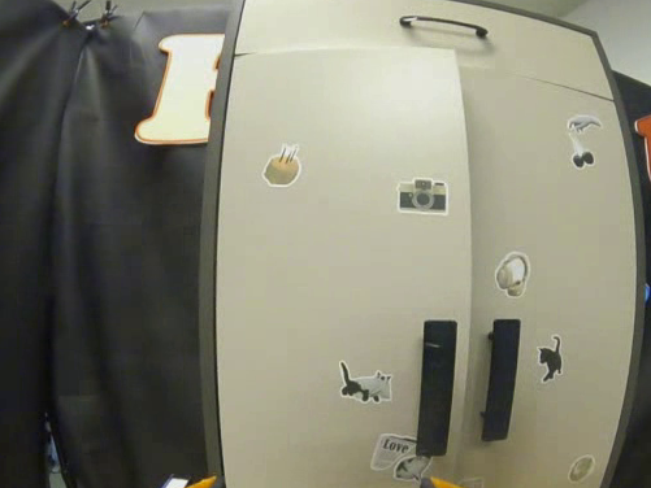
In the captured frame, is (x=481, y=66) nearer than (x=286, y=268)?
No

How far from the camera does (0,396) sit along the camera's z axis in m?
0.50

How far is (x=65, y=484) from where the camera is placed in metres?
0.63

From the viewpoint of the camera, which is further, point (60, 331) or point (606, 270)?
point (60, 331)

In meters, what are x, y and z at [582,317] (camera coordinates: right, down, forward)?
(0.278, 0.079, 0.379)

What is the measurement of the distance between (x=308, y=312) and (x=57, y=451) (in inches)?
29.44

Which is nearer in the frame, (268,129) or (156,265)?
(268,129)

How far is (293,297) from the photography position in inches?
14.58

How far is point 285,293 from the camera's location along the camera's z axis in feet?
1.23

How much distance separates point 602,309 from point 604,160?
0.665 ft

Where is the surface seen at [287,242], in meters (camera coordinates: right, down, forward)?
(-0.034, -0.002, 0.379)

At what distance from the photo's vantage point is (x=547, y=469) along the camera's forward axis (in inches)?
13.99

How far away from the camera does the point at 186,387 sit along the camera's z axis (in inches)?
29.20

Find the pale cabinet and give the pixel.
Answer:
(342, 322)

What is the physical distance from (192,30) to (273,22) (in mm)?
479

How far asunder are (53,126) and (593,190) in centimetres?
92.9

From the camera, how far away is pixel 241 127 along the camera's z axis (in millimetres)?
418

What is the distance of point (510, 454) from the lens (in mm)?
353
